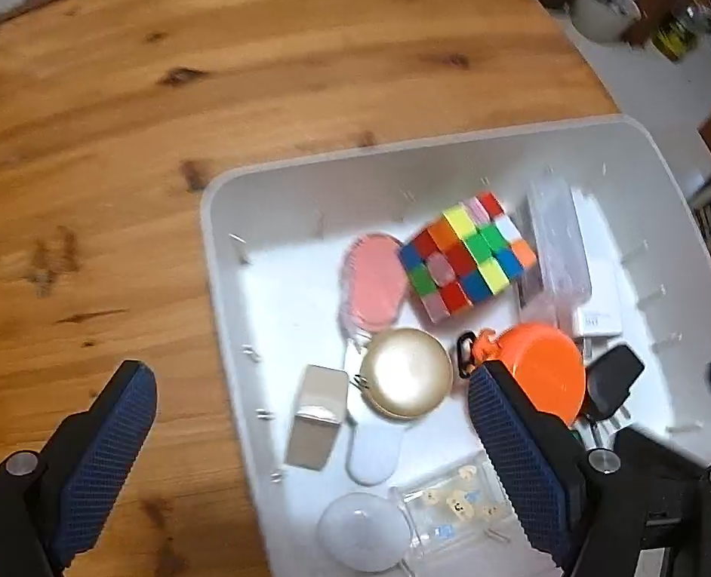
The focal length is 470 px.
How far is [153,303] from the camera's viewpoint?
28.7 cm

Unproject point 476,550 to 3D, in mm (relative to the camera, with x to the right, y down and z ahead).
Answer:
(75, 158, 240)

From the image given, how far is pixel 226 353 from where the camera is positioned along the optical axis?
20.0 centimetres

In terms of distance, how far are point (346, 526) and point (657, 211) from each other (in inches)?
11.54

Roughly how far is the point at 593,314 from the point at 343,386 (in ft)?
0.583

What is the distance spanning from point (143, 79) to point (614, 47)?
5.662 ft

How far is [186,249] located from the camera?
0.302 metres

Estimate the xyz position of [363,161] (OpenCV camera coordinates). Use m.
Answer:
(0.005, -0.069, 0.246)

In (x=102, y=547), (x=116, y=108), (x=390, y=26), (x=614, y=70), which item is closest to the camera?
(x=102, y=547)

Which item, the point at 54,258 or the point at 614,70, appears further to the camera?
the point at 614,70

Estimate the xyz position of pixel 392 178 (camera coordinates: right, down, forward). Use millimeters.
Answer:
(23, -65, 268)

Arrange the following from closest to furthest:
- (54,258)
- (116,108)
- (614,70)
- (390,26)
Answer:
(54,258) < (116,108) < (390,26) < (614,70)

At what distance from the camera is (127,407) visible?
3.69 inches

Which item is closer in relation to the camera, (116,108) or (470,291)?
(470,291)

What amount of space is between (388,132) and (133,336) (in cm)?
24.3

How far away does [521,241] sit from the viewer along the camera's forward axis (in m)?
0.272

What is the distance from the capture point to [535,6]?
44.0 cm

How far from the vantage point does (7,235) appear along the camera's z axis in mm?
287

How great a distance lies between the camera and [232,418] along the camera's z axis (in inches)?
10.62

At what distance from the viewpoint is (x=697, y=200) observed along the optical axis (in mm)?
993

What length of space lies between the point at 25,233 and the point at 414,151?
0.293 meters

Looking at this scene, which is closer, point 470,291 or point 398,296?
point 470,291

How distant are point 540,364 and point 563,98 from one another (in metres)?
0.276
